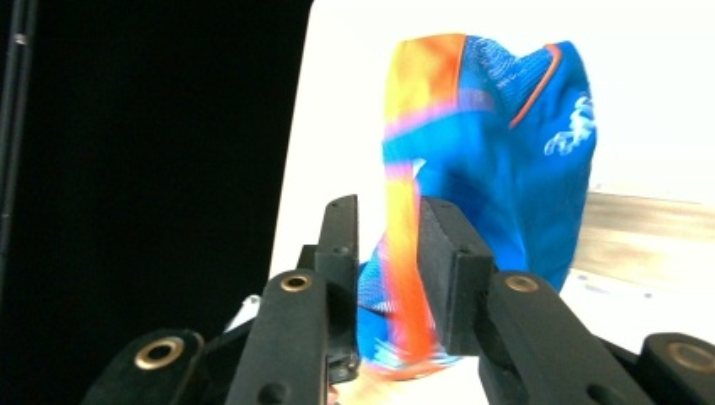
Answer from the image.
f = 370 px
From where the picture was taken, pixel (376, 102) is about 18.7 in away.
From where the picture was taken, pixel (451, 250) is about 3.0 in away.
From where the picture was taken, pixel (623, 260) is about 10.0 in away.
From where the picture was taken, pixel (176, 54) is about 44.4 in away.
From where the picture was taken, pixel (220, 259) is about 51.4 in away.
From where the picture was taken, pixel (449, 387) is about 13.9 in away.
